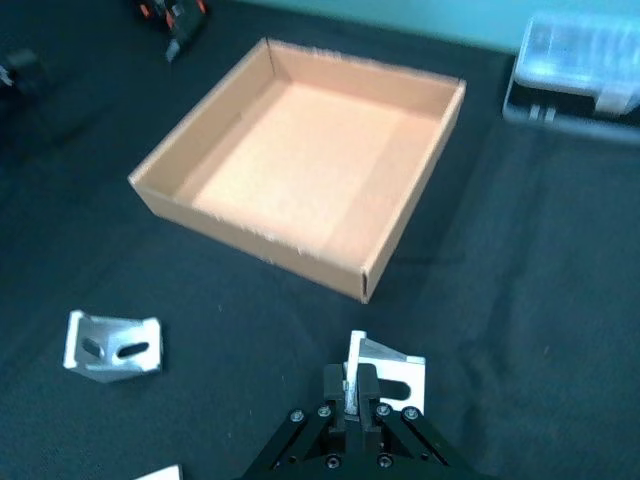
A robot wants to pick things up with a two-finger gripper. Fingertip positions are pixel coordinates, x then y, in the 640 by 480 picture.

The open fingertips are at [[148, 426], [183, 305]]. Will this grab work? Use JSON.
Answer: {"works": false, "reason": "slips"}

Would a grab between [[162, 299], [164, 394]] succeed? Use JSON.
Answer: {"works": false, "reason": "slips"}

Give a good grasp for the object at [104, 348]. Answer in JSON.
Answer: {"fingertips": [[116, 410], [117, 297]]}

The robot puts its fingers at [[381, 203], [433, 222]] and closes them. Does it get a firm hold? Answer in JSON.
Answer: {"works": true}

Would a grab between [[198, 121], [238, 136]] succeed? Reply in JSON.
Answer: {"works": true}

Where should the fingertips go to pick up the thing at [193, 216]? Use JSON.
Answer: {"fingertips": [[215, 265], [257, 222]]}

